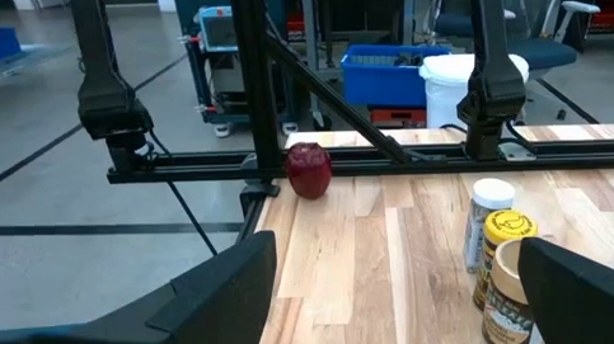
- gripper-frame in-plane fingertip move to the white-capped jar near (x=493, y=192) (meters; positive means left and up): (-0.132, -0.113)
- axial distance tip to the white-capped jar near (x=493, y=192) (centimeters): 32.3
